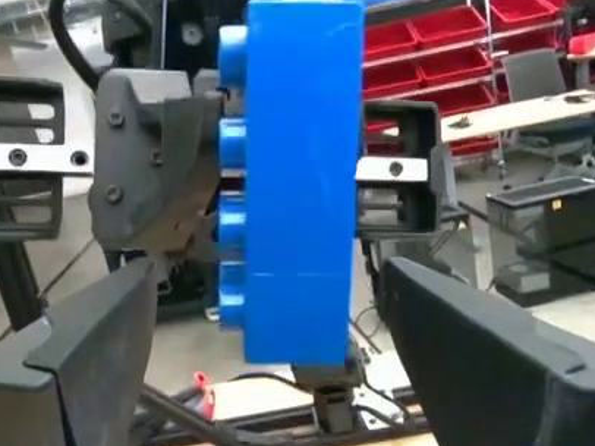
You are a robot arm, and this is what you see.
wrist-cam vertical offset from the tool axis to the blue block located at x=301, y=49 - 50 mm up.
the blue block located at x=301, y=49 sideways correction - 1 mm to the right.
the blue block located at x=301, y=49 distance from lens - 77 mm.
